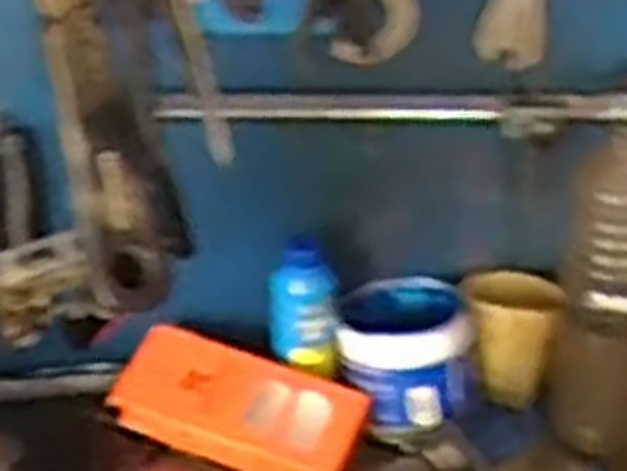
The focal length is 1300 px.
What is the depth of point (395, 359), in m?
0.994
